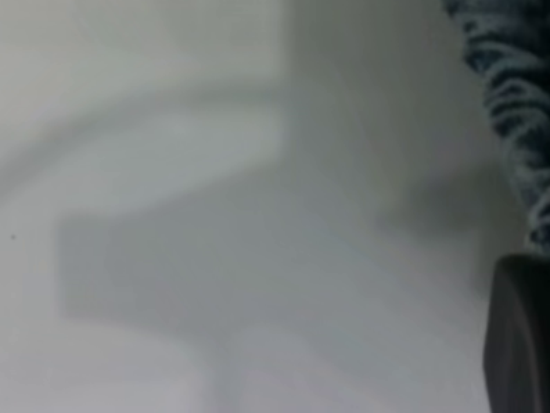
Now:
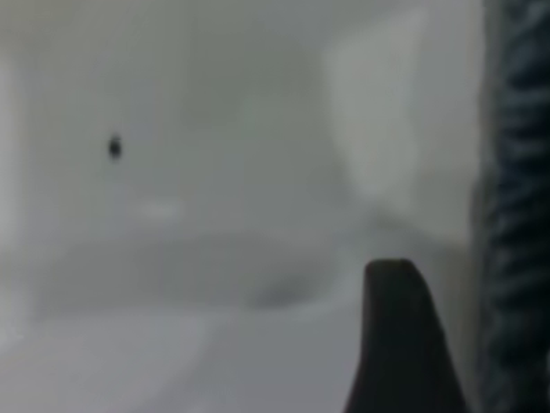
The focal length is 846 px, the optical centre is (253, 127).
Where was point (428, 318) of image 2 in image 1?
on the gripper
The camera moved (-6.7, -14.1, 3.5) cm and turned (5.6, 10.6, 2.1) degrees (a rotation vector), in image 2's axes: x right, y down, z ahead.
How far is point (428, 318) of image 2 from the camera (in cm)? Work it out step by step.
In image 1: it moves with the camera, so can't triangulate
Depth by eye ≈ 10.7 cm
